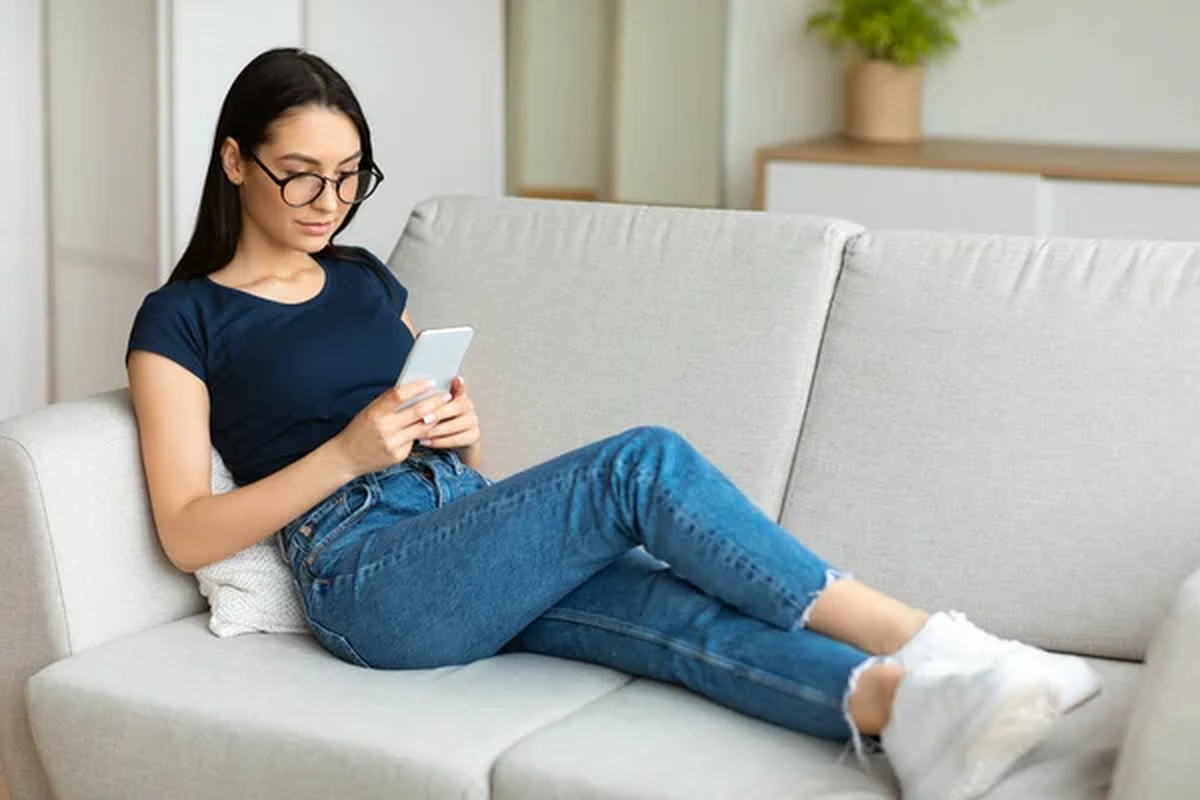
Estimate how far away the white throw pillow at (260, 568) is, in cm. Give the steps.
Endpoints: (213, 450), (264, 633)
Actual size ≈ 23.4 cm
Apparent size = √((264 - 213)² + (633 - 450)²) = 190 px
Focal length ≈ 1880 px
Distance = focal length × actual size / apparent size = 1880 × 23.4 / 190 = 231.5 cm
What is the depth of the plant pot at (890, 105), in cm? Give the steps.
Endpoints: (886, 61), (886, 142)
Actual size ≈ 19.5 cm
Apparent size = 142 - 61 = 81 px
Distance = focal length × actual size / apparent size = 1880 × 19.5 / 81 = 452.6 cm
